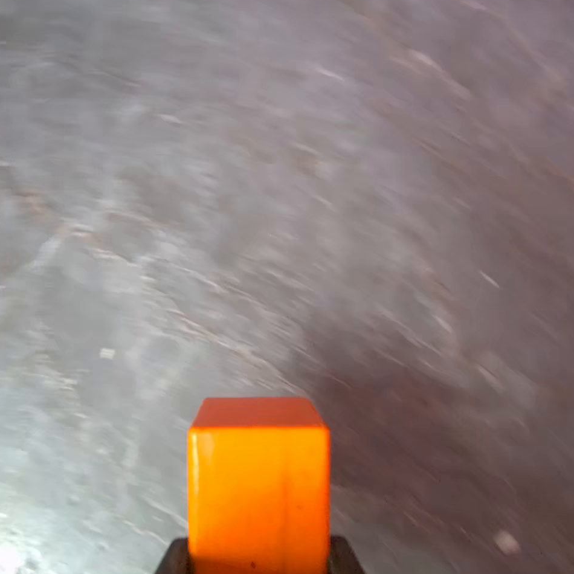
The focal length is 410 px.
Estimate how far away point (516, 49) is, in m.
0.187
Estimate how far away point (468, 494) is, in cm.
16.0
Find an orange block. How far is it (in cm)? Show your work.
Location: (259, 441)
Opposite edges: (190, 552), (327, 552)
Apparent size = 327 - 190 = 137 px
True size ≈ 2.8 cm
Depth = focal length · true size / apparent size = 410 · 2.8 / 137 = 8.4 cm
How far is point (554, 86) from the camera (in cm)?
18.6
